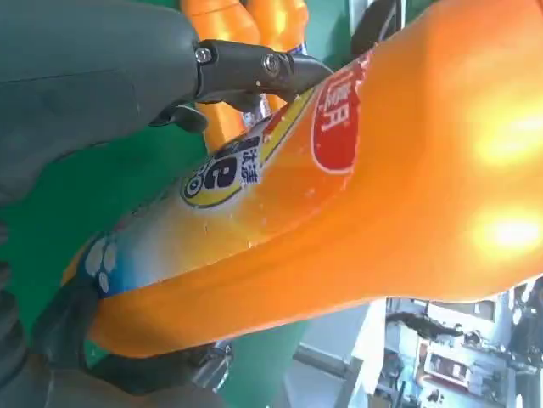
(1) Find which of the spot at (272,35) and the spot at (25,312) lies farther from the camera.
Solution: the spot at (272,35)
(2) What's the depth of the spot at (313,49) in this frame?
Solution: about 59.1 centimetres
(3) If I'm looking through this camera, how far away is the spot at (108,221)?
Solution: about 30.3 centimetres
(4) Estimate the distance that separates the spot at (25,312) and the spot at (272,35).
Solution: about 34.5 centimetres
